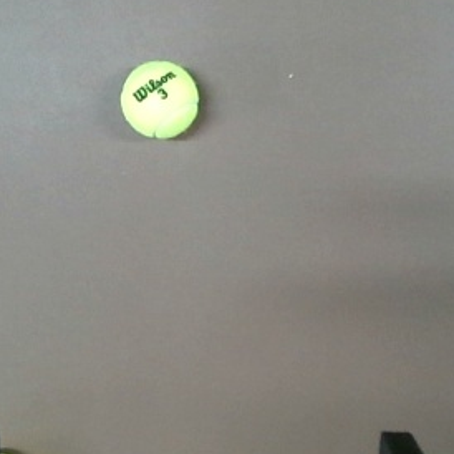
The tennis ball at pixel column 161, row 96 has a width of 6.6 centimeters.
